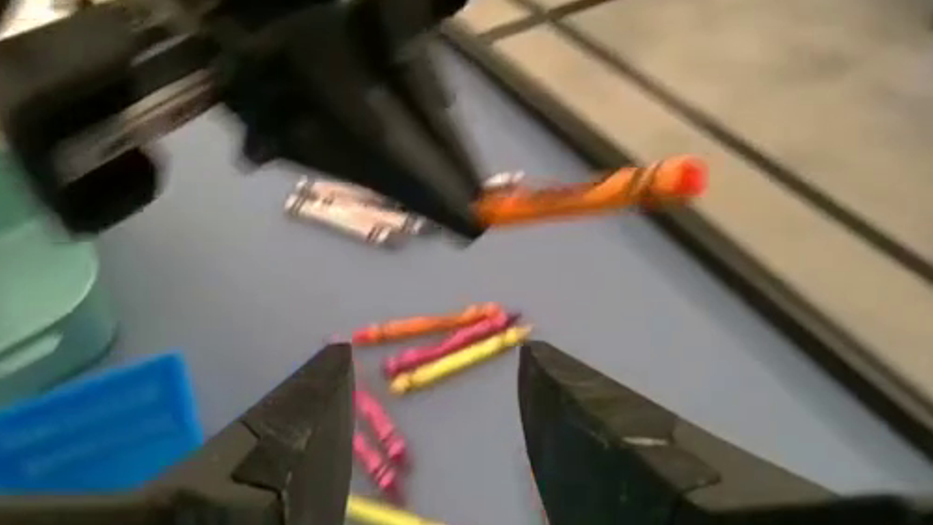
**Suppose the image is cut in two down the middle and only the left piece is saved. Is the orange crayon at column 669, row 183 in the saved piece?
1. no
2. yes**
1.

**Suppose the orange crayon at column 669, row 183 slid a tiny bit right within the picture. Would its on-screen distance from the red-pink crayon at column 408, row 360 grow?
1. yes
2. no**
1.

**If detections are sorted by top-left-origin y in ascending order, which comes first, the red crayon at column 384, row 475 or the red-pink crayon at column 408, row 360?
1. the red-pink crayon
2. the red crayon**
1.

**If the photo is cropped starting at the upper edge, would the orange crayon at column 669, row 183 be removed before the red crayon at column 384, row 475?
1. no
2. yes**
2.

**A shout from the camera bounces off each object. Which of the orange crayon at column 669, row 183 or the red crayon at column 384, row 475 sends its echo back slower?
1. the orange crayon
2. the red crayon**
2.

